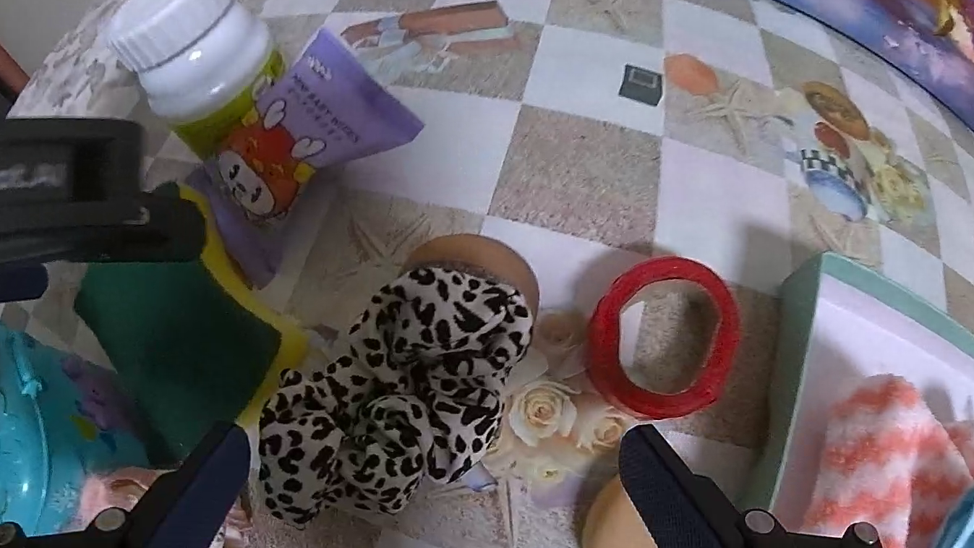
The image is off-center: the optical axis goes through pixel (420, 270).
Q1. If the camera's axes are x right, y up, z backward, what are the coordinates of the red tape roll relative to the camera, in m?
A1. (0.086, -0.015, -0.143)

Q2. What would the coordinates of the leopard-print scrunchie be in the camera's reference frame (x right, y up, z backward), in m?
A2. (-0.008, -0.030, -0.122)

